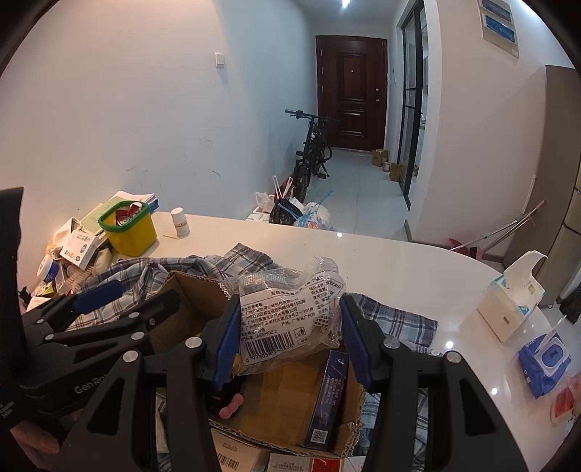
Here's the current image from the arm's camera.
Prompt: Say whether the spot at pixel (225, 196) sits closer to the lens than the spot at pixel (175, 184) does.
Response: No.

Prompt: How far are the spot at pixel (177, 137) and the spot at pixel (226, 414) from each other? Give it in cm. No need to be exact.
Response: Roughly 102 cm.

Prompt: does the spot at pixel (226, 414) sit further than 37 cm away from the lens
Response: No.

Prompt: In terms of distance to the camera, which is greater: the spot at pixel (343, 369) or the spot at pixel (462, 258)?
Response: The spot at pixel (462, 258).

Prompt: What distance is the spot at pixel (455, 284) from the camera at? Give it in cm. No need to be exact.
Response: Roughly 32 cm.

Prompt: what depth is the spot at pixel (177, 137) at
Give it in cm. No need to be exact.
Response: Roughly 83 cm.

